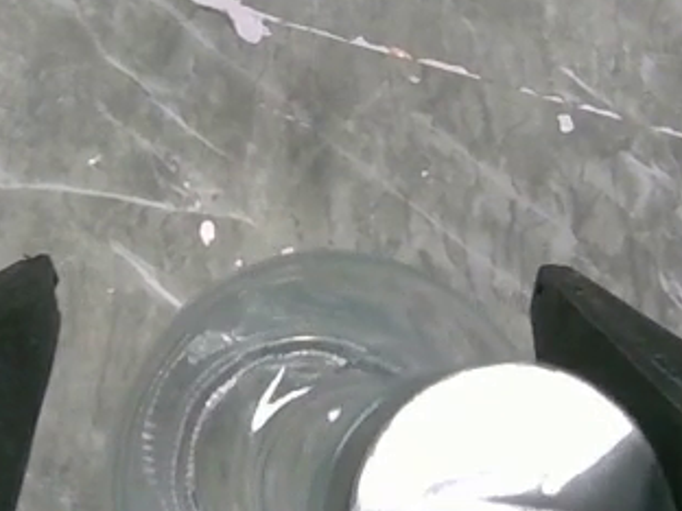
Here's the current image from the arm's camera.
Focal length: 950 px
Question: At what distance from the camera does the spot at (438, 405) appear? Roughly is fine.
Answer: 4 in

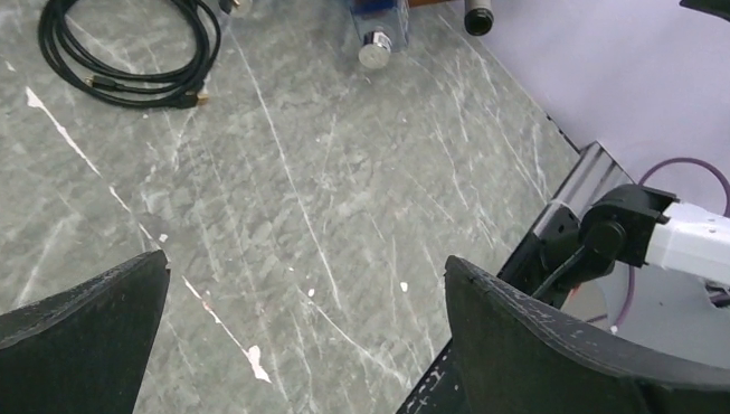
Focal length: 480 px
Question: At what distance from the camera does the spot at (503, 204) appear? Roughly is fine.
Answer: 25 in

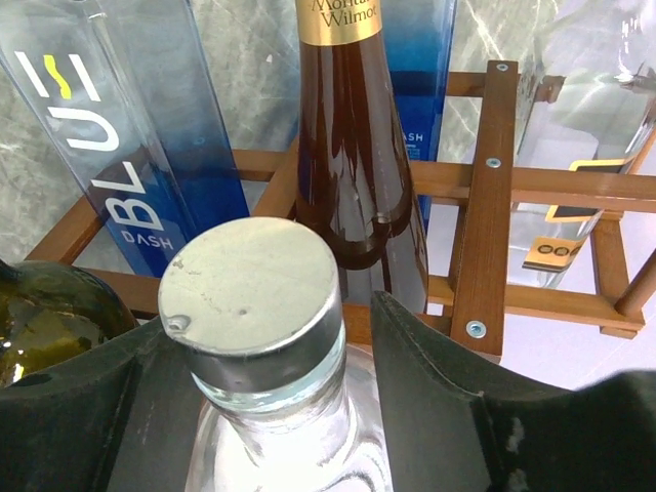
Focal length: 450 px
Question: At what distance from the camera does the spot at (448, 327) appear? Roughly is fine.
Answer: 7 in

